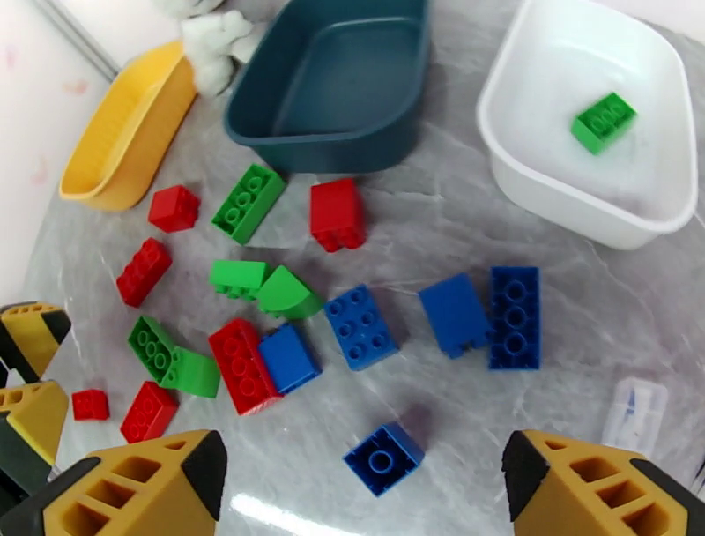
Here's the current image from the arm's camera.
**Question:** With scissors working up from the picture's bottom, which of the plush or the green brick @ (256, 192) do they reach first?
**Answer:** The green brick.

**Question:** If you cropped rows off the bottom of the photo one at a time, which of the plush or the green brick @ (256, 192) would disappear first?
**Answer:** The green brick.

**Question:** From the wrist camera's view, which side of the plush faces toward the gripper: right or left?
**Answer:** Right.

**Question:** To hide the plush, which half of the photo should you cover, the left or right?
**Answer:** Left.

